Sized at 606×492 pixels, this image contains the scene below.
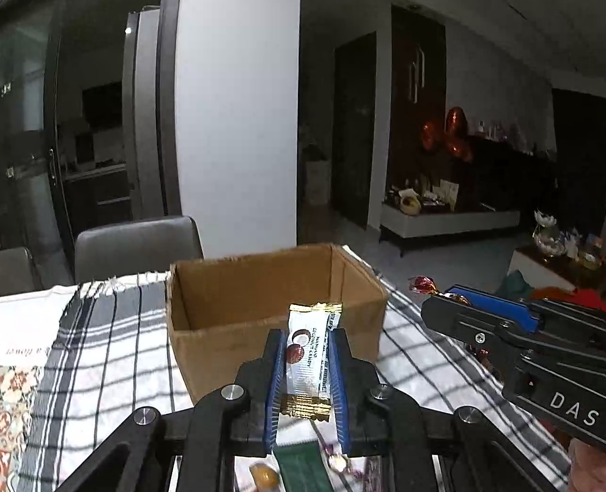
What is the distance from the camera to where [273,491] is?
0.706 ft

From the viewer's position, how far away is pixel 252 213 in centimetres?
147.5

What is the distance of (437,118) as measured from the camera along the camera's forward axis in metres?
2.38

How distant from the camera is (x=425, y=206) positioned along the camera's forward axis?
2.32m

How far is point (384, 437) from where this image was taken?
6.1 cm

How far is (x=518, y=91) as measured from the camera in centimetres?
258.4

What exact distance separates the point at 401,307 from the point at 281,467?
1.242 ft

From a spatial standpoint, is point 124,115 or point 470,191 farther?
point 470,191

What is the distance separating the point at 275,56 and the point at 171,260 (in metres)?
1.09

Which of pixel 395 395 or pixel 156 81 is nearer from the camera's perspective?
pixel 395 395

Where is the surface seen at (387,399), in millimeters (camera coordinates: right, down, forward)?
(24, 43, 70)

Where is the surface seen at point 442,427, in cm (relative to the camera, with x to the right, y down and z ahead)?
(3.8, 4.8, 6.0)

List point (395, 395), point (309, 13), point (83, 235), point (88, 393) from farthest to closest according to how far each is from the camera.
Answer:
point (309, 13) > point (83, 235) > point (88, 393) > point (395, 395)

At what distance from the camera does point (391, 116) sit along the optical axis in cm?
230.0

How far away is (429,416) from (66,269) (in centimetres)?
187.8

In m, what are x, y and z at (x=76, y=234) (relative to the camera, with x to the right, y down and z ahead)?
(-2.690, -0.188, 2.689)

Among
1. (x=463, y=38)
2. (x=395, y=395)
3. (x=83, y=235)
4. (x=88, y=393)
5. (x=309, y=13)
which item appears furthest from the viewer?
(x=309, y=13)

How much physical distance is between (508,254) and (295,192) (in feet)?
8.19

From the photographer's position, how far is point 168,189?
1.29m

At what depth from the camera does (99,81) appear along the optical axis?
2.33 meters

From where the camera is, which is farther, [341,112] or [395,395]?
[341,112]

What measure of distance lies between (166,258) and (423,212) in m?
2.15

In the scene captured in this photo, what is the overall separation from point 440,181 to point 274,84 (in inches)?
77.80
